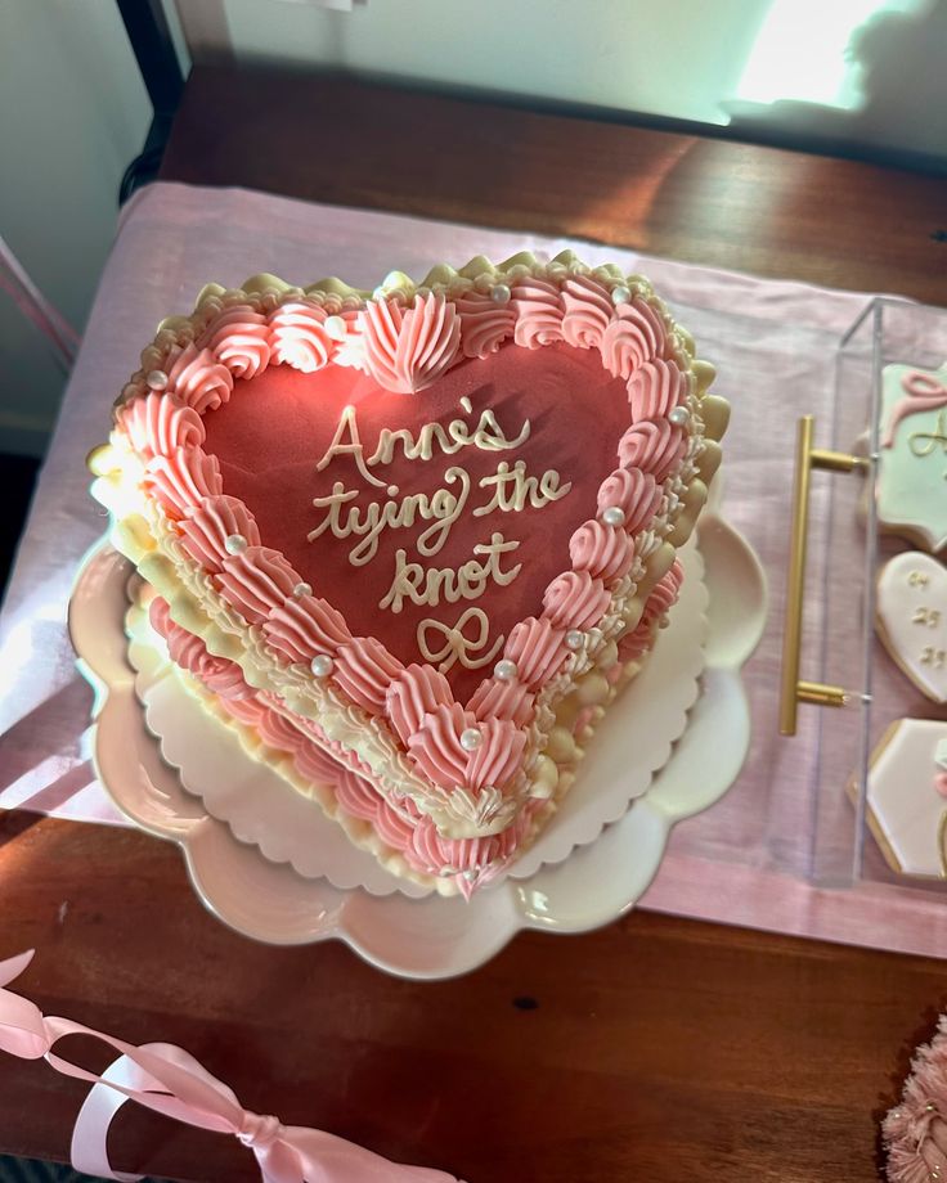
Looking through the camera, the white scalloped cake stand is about six hundred seventy millimetres away.
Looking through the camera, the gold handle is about seven hundred fifty-three millimetres away.
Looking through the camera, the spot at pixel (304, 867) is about six hundred sixty-six millimetres away.
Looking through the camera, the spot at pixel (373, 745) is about six hundred two millimetres away.
